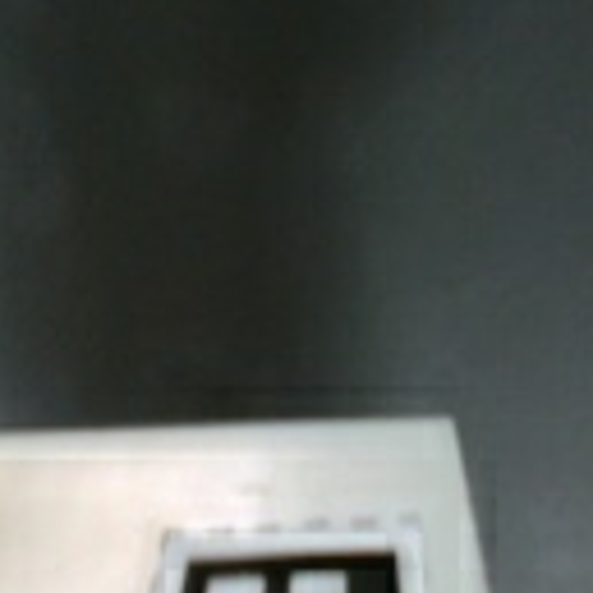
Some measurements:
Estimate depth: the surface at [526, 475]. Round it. 5 inches.
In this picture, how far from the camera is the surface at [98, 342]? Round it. 6 inches.
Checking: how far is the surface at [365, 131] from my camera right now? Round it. 5 inches.
